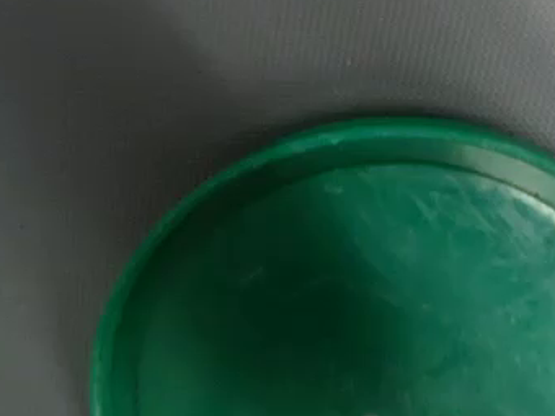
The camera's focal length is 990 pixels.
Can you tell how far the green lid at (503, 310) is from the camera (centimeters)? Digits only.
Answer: 13.6
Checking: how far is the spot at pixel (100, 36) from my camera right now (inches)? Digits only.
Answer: 5.2
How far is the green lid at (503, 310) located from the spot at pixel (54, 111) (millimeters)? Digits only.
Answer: 67
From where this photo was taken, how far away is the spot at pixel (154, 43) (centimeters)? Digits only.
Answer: 13.2
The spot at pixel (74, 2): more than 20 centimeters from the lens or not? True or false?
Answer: false
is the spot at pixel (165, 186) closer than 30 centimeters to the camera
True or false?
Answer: true
